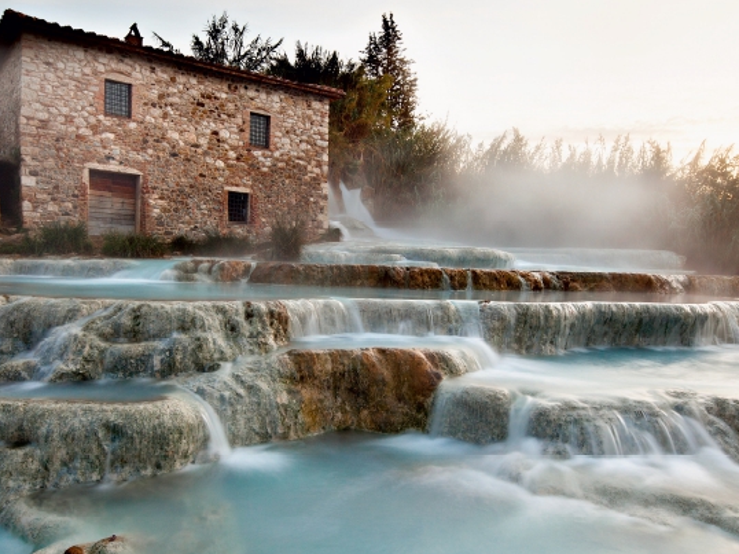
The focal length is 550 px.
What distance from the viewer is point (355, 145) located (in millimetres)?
17645

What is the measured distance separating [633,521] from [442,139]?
48.6 ft

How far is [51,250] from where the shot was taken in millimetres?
9982

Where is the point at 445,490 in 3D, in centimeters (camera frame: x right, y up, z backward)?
(44, -123, -318)

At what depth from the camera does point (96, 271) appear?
8015 millimetres

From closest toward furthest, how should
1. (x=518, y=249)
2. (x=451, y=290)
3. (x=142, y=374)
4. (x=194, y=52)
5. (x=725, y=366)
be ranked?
1. (x=142, y=374)
2. (x=725, y=366)
3. (x=451, y=290)
4. (x=518, y=249)
5. (x=194, y=52)

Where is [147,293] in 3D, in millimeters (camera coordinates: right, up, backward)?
(-2540, -188, -6105)

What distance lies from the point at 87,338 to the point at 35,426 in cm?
117

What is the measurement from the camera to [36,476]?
110 inches

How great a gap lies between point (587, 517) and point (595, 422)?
81 centimetres

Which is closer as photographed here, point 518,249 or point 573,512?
point 573,512

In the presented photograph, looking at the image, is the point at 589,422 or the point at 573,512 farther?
the point at 589,422

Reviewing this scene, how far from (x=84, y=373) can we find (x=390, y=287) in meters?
3.73

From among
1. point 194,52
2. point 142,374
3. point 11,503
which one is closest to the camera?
point 11,503

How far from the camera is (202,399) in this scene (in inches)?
142

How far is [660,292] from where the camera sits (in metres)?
7.37

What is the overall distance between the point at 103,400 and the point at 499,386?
270 cm

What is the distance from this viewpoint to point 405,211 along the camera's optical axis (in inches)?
615

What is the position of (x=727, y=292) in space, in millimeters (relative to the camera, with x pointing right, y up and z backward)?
(4886, -209, -7788)

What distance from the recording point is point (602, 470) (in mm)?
3316

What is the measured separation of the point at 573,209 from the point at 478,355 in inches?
380

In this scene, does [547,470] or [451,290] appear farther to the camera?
[451,290]

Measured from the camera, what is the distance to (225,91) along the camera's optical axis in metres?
12.8
